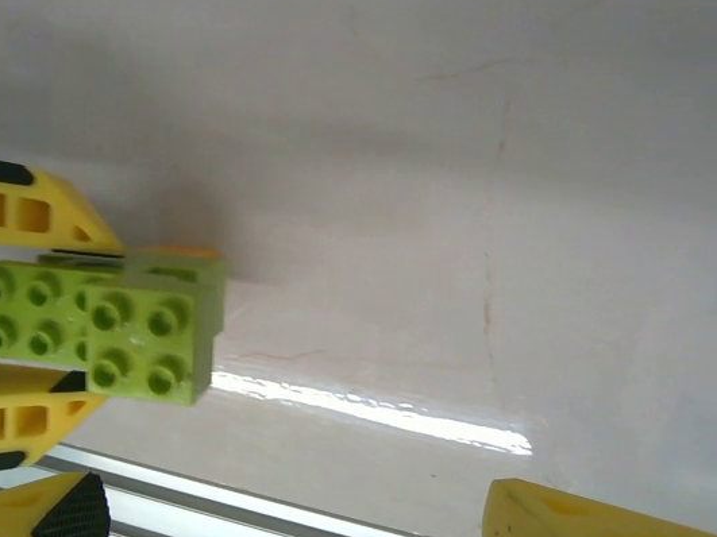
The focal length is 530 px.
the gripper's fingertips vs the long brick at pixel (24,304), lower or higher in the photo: Lower.
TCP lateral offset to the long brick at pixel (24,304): 3.4 in left.
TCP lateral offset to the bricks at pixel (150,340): 1.6 in left.
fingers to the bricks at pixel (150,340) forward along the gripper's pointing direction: 2.3 in.
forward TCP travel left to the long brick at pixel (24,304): 3.2 in.
